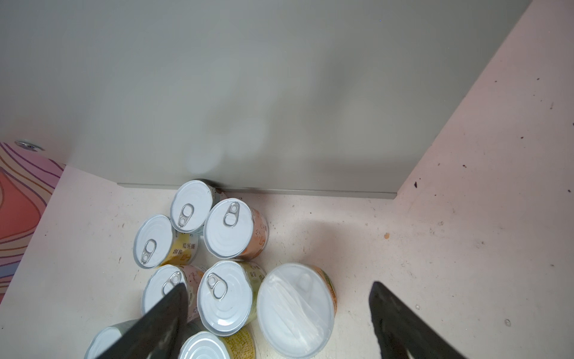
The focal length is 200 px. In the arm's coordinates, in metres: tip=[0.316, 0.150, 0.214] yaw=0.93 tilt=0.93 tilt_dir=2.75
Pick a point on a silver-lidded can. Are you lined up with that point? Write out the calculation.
Silver-lidded can: at (196, 197)
Where the gripper would land, going straight down: (311, 284)
Gap right in the image ≈ -0.168 m
Gap up in the image ≈ 0.108 m
Image right, in the arm's axes = (cos(yaw), sin(yaw)) = (cos(0.93), sin(0.93)) = (0.598, 0.802)
Image up, in the arm's axes = (-sin(yaw), cos(yaw)) = (-0.802, 0.598)
Move = gap right × image right + gap up × image up = -0.168 × (0.598, 0.802) + 0.108 × (-0.802, 0.598) = (-0.187, -0.070) m
Target = tip + move = (0.316, 0.150) + (-0.187, -0.070) = (0.129, 0.080) m
Distance to move = √((-0.187)² + (-0.070)²) = 0.200 m
Lined up (within 0.02 m)? 0.200 ≥ 0.02, so no
